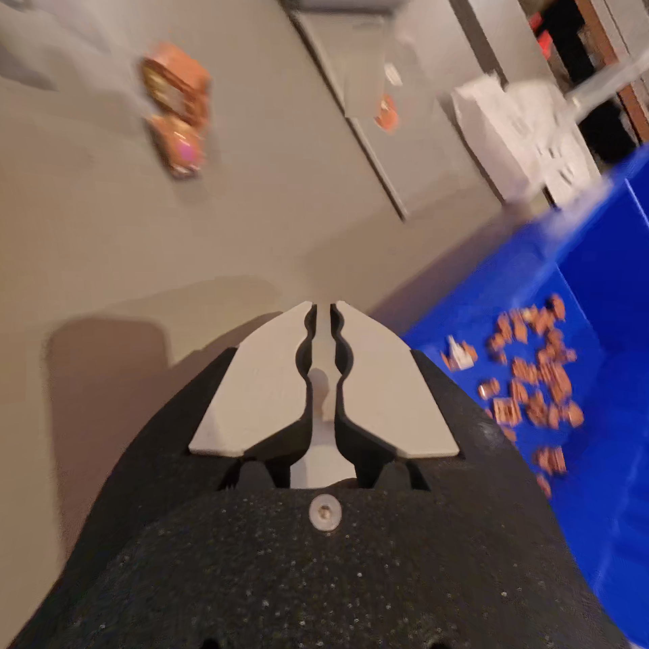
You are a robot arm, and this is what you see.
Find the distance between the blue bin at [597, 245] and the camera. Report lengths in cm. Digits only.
28.0
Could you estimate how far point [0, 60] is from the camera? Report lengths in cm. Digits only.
13.9
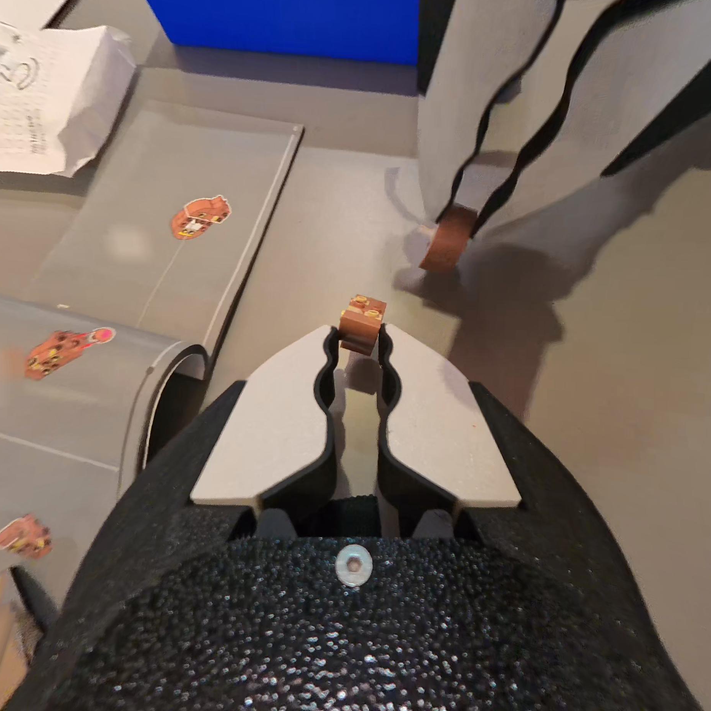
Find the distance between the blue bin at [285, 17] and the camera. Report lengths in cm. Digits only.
22.7
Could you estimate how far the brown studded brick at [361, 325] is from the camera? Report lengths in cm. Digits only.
12.2
